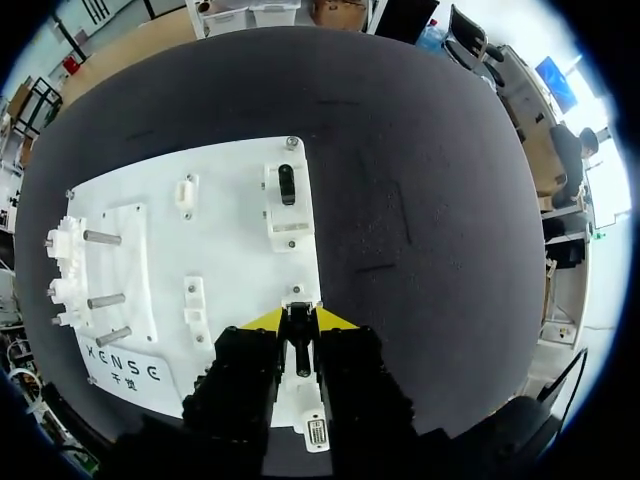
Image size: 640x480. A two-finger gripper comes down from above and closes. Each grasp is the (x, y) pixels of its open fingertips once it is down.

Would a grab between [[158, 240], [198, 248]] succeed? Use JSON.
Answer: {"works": false, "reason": "misses"}

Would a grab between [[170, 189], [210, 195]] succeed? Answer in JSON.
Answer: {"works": true}

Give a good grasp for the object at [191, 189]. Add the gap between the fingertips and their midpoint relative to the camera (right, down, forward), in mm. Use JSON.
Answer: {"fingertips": [[170, 197], [208, 194]], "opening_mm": 34, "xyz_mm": [-92, -29, 143]}

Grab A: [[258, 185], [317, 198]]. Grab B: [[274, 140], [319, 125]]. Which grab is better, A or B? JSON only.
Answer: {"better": "A", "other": "misses"}

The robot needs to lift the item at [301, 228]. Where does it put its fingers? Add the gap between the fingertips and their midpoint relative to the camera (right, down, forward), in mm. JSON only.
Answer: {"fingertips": [[248, 203], [323, 187]], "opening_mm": 48, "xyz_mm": [-13, -24, 129]}

